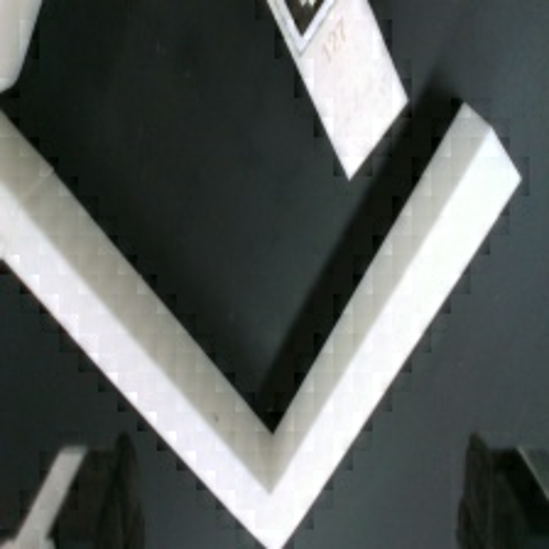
Guess how far the tagged leg seen at (x=339, y=62) is from the lens.
[A] 160 millimeters
[B] 452 millimeters
[C] 761 millimeters
[D] 269 millimeters
A
please estimate depth for the surface at (x=150, y=145)
[A] 201 millimeters
[B] 93 millimeters
A
Range to the angled white bar seen at (x=148, y=319)?
[A] 1438 millimeters
[B] 209 millimeters
[C] 397 millimeters
[D] 756 millimeters
B
Tell me if the surface at (x=202, y=236) is beyond 400 millimeters from the camera.
[A] Yes
[B] No
B
How far does the surface at (x=121, y=314) lie from the point of view of this shot?
[A] 102 millimeters
[B] 197 millimeters
B
depth from camera for the surface at (x=33, y=270)
[A] 190 millimeters
[B] 360 millimeters
A
